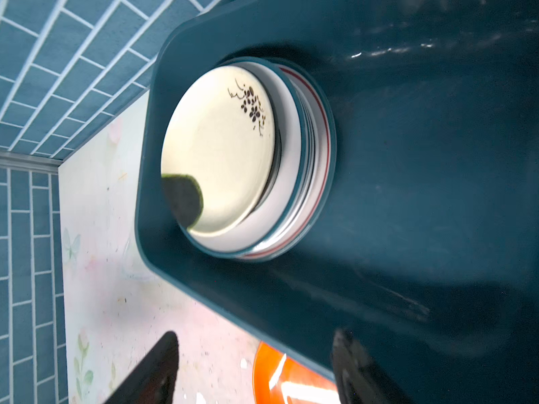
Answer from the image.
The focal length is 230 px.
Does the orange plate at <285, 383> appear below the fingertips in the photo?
yes
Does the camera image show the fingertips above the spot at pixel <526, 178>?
no
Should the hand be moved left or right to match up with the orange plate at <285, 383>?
right
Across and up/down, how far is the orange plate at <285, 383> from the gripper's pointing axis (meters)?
right: 0.036; down: 0.164
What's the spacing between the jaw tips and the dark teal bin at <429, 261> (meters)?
0.160
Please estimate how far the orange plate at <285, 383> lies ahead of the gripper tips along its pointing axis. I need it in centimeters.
7.1
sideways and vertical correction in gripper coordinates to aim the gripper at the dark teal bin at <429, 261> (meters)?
right: 0.138; down: 0.023
